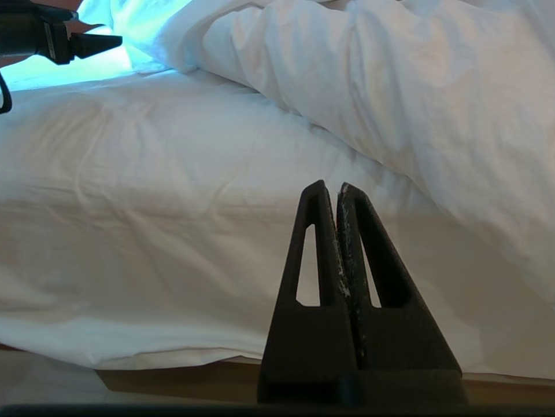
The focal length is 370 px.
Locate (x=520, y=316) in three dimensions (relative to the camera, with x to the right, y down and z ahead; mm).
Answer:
(251, 112, 363)

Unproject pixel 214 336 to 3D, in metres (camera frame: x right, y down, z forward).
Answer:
(-0.077, 0.157, 0.465)

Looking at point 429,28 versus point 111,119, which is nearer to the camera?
point 429,28

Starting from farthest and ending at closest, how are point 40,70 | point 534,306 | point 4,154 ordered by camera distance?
1. point 40,70
2. point 4,154
3. point 534,306

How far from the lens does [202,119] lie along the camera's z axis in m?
0.440

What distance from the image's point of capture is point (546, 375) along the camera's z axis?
0.386 m

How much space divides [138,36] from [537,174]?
1.799 feet

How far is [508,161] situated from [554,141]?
34 millimetres

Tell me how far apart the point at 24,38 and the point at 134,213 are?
232 millimetres

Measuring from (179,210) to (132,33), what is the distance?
338 mm

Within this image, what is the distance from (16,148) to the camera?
1.465ft

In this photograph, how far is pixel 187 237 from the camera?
1.314 ft

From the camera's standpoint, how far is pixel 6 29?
0.417 m

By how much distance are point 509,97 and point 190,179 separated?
0.295 metres

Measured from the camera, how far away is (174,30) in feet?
1.644

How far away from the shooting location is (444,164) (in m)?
0.273

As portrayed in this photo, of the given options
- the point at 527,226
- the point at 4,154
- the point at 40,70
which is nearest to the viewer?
the point at 527,226

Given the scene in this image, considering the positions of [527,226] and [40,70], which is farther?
[40,70]

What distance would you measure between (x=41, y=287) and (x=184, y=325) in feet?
0.662

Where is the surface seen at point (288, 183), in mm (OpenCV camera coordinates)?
(11, -25, 366)

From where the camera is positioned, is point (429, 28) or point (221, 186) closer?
point (429, 28)

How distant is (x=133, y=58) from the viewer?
594 millimetres

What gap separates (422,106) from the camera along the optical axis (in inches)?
10.88
